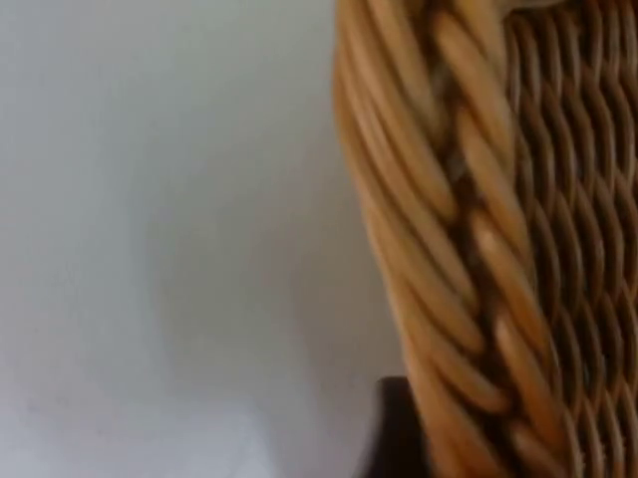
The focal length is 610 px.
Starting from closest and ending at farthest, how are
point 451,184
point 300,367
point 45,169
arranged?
point 451,184 → point 45,169 → point 300,367

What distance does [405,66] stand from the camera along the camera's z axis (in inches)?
3.43

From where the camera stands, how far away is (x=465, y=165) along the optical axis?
8.9cm

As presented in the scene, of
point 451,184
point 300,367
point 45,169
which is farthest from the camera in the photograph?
point 300,367

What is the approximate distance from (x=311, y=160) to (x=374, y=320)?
41mm

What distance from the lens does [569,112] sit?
146mm

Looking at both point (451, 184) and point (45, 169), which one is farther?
point (45, 169)

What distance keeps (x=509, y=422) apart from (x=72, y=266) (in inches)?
3.41

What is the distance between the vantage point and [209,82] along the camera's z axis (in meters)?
0.128

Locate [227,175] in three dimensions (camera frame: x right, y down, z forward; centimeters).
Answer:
(-2.0, -1.6, 13.1)

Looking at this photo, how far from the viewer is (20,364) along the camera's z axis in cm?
12.1

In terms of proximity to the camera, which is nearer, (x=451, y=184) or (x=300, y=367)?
(x=451, y=184)

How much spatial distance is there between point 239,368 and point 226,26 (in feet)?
0.242

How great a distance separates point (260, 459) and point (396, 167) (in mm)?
83

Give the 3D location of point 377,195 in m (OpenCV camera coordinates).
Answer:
(0.008, -0.008, 0.089)

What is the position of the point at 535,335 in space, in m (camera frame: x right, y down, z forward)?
(0.032, 0.013, 0.093)

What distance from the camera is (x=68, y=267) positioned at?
0.122 meters

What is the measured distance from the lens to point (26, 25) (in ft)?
0.380

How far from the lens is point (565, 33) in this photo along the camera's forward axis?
0.467ft

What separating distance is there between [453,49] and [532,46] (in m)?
0.060

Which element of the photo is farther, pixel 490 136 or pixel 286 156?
pixel 286 156

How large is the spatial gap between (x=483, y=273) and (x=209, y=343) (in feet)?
0.219

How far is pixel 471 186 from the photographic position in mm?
90
